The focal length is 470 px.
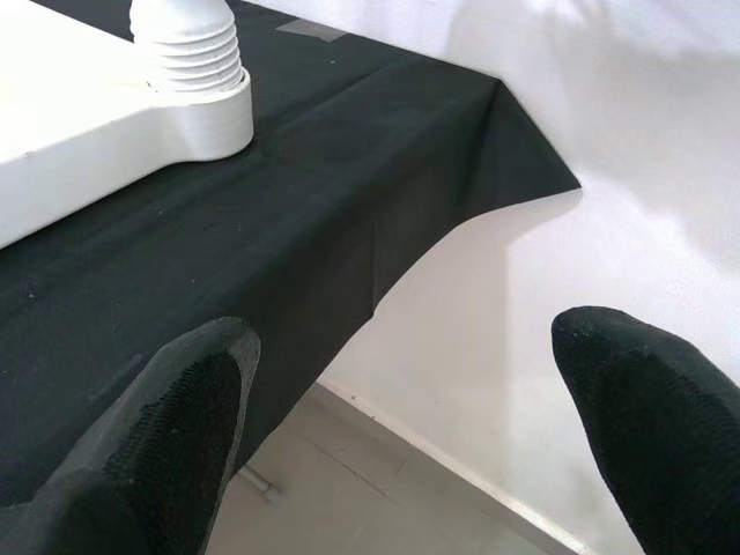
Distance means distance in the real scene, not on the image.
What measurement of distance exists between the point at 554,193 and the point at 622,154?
0.196ft

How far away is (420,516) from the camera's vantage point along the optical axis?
2.762ft

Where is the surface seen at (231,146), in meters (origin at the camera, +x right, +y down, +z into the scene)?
(-0.088, -0.081, 0.295)

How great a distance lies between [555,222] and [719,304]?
0.499 ft

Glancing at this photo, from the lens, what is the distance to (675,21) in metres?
0.313

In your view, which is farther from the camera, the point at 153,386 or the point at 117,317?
the point at 117,317

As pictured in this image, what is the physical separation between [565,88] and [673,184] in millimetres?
114

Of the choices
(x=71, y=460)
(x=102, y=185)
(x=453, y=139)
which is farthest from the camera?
(x=453, y=139)

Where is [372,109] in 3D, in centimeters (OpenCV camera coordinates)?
(-0.1, -12.3, 34.9)

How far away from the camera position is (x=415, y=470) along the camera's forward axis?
0.892 meters

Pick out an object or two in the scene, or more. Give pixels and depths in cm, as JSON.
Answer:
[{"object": "socket", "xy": [202, 121], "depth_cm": 27.4}]

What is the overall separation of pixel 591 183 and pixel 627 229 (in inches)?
2.05

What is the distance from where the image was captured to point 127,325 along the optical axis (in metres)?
0.210

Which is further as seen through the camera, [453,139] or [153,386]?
[453,139]

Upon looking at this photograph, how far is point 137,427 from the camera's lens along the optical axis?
6.4 cm

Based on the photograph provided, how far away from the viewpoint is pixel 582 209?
43.2 cm

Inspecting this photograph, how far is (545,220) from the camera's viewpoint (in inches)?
18.10

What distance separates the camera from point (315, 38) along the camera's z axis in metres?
0.441
